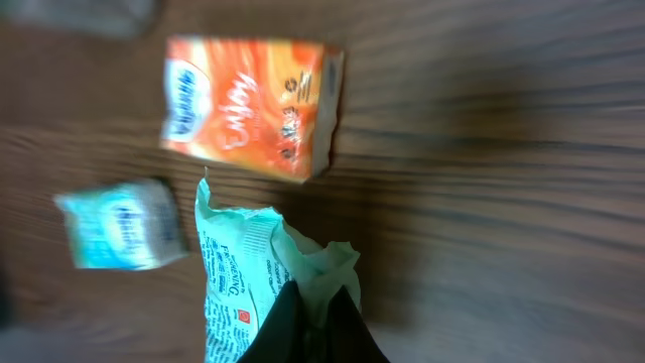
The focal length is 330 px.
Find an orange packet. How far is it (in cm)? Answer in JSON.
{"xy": [254, 89], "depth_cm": 12.5}
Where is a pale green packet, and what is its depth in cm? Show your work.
Position in the image: (122, 223)
Edges: (113, 187), (128, 269)
Apparent span = √((128 - 113)² + (269 - 187)²) = 83 px
True span ≈ 5.0 cm
Depth = focal length × true span / apparent span = 330 × 5.0 / 83 = 19.9 cm
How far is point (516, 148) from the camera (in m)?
0.116
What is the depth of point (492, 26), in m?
0.111
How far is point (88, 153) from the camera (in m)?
0.229
